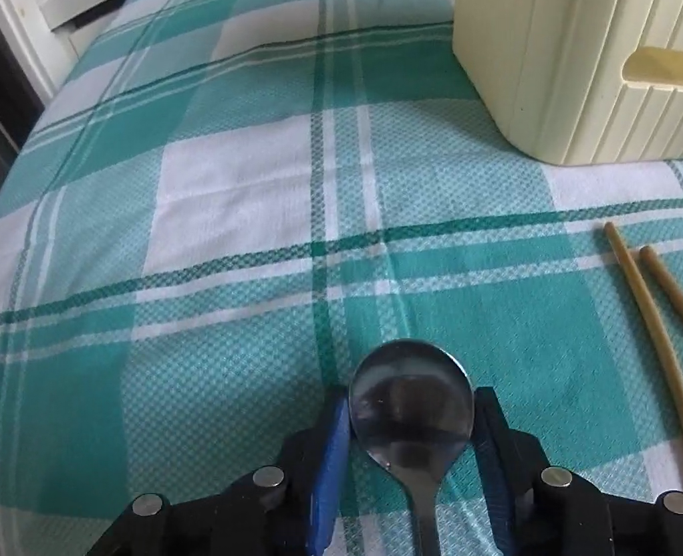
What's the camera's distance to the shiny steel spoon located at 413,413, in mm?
about 104 millimetres
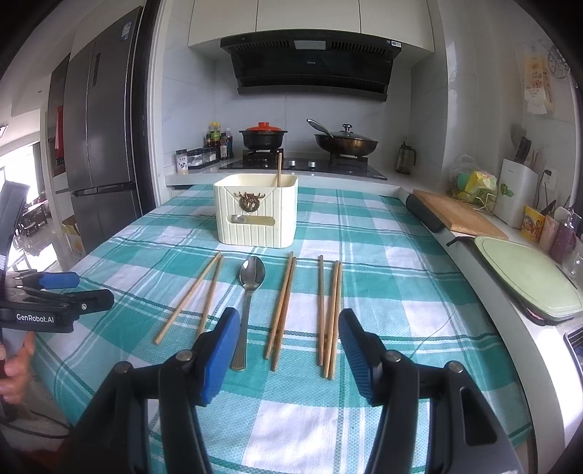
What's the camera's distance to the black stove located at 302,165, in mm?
about 983 millimetres
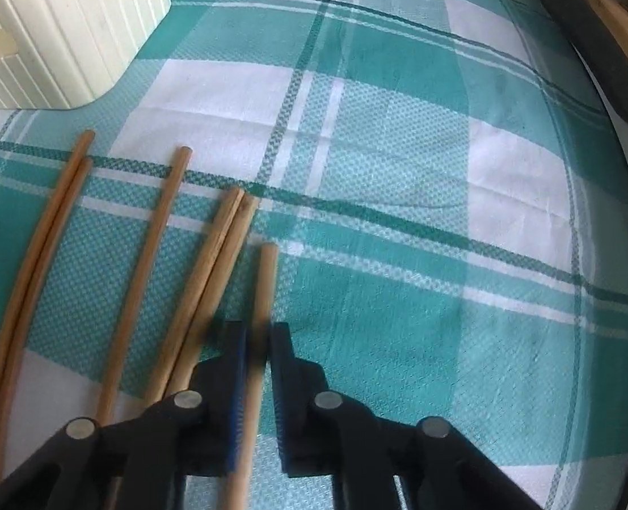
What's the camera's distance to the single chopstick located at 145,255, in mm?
about 128 millimetres
